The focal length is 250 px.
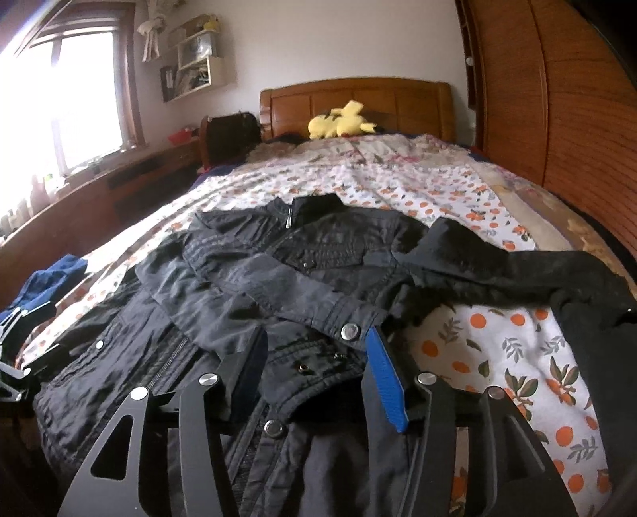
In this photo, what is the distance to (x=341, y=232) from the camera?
0.422 meters

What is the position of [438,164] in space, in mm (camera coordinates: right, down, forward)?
(516, -455, 896)

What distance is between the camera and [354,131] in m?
1.395

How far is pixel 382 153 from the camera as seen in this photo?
118.7 centimetres

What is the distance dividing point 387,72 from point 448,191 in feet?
4.836

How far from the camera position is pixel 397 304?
22.6 cm

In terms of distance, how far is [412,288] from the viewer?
25.3 centimetres

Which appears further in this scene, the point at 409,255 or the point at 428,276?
the point at 409,255

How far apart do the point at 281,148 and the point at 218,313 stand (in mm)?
1501

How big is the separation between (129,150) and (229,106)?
37.26 inches

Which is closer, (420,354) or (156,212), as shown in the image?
(420,354)

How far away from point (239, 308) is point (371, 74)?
6.399ft

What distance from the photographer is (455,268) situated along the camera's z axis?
265mm

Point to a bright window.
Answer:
(80, 92)

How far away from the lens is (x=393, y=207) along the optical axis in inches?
21.20

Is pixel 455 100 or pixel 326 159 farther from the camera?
pixel 455 100

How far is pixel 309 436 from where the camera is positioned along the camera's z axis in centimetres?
12.1

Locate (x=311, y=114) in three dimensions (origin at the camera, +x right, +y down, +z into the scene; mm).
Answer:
(-57, -1164, 1565)
